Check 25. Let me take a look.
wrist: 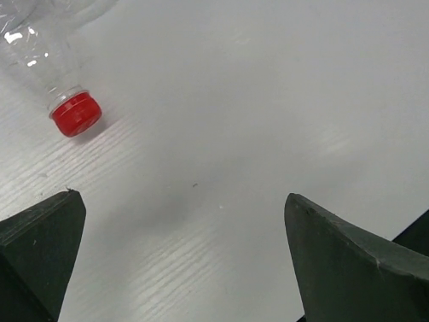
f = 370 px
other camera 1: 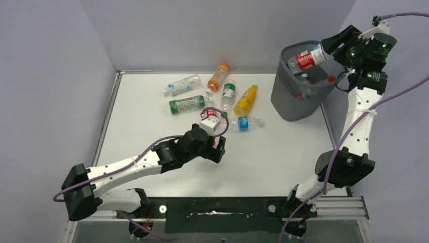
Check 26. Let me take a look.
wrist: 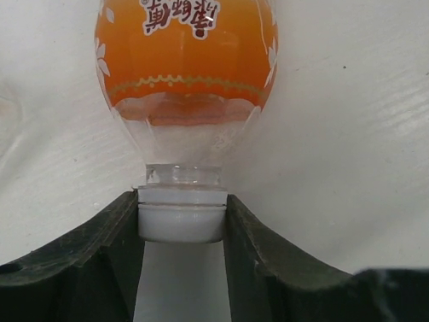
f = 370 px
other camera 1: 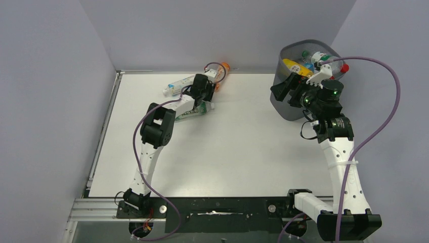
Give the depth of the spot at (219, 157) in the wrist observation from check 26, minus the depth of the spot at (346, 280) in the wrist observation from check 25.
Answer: 4.0 cm
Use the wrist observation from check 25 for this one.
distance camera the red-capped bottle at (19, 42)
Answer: around 23.2 cm
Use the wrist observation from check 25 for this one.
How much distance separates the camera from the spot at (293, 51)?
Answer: around 33.2 cm
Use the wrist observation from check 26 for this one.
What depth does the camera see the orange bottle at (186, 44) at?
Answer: around 10.4 cm
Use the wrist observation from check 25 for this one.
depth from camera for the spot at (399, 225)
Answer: around 34.8 cm
